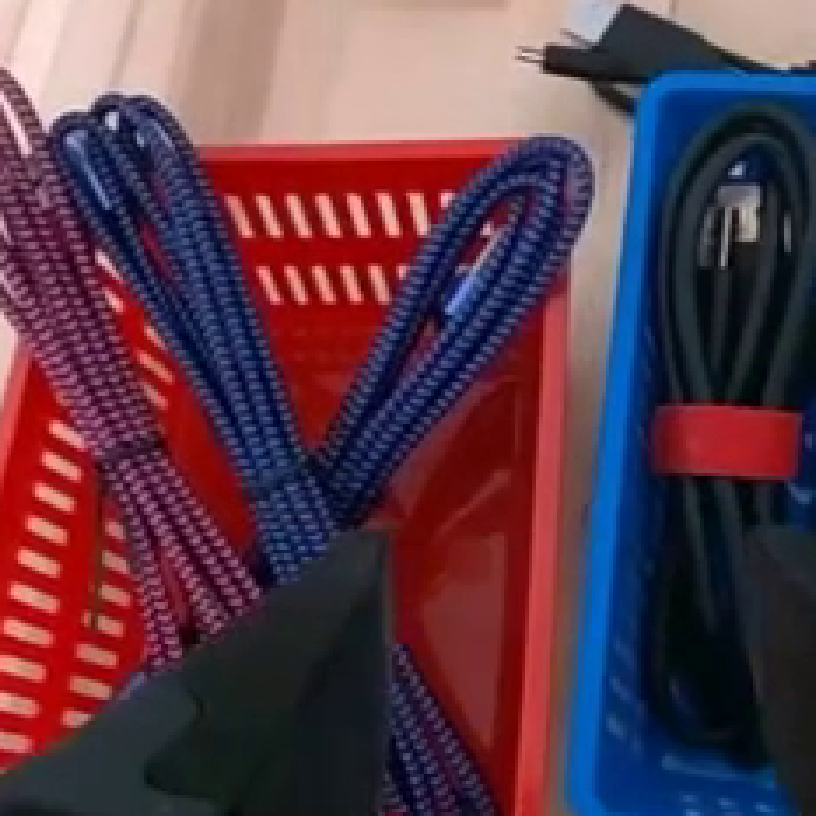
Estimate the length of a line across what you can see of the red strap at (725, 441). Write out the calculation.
Real span ≈ 2.7 cm
Endpoints: (651, 436), (795, 446)
Span in pixels = √((795 - 651)² + (446 - 436)²) = 144 px
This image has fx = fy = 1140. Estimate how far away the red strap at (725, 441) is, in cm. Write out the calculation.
Distance from the camera = focal length × real span / span in pixels = 1140 × 2.7 / 144 = 21.4 cm
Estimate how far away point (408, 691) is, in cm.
21.2
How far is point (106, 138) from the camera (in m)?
0.23
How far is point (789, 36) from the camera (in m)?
0.31
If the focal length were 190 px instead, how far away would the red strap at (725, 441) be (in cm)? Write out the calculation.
Distance from the camera = focal length × real span / span in pixels = 190 × 2.7 / 144 = 3.6 cm
